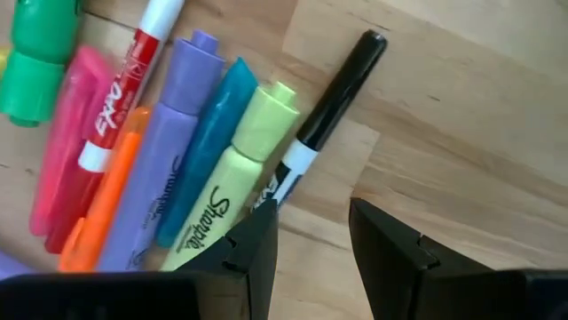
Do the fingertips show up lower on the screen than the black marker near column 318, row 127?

yes

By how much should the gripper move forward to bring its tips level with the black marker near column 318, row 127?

0.4 in

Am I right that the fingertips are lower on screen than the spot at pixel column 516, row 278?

no

